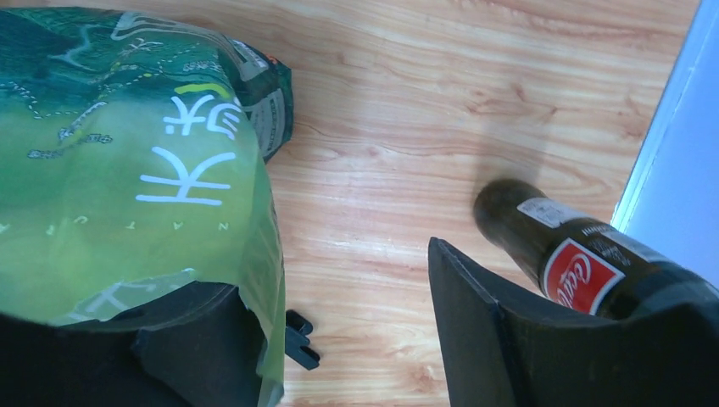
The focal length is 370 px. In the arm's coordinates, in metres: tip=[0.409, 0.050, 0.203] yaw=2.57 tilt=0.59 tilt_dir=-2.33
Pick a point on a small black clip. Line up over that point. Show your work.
Small black clip: at (298, 328)
Where the gripper would land: (325, 160)
Offset right in the picture ≈ -0.035 m
Offset up in the picture ≈ -0.170 m
Picture right, in the arm's axes = (cos(yaw), sin(yaw)) = (cos(2.57), sin(2.57)) = (-0.841, 0.541)
Picture up, in the arm's axes = (-sin(yaw), cos(yaw)) = (-0.541, -0.841)
Move = offset right · picture right + offset up · picture up = -0.035 · (-0.841, 0.541) + (-0.170) · (-0.541, -0.841) = (0.121, 0.124) m
Goal = tip + move = (0.409, 0.050) + (0.121, 0.124) = (0.530, 0.174) m
Length of the move = √(0.121² + 0.124²) = 0.173 m
Lined up already (within 0.02 m)? 0.173 ≥ 0.02, so no
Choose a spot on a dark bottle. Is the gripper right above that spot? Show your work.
Dark bottle: at (593, 269)
Where the gripper would land: (325, 160)
Offset right in the picture ≈ 0.146 m
Offset up in the picture ≈ -0.038 m
Picture right, in the arm's axes = (cos(yaw), sin(yaw)) = (cos(2.57), sin(2.57)) = (-0.841, 0.541)
Picture up, in the arm's axes = (-sin(yaw), cos(yaw)) = (-0.541, -0.841)
Move = offset right · picture right + offset up · picture up = 0.146 · (-0.841, 0.541) + (-0.038) · (-0.541, -0.841) = (-0.102, 0.111) m
Goal = tip + move = (0.409, 0.050) + (-0.102, 0.111) = (0.307, 0.161) m
Length of the move = √((-0.102)² + 0.111²) = 0.151 m
Lined up (within 0.02 m)? 0.151 ≥ 0.02, so no
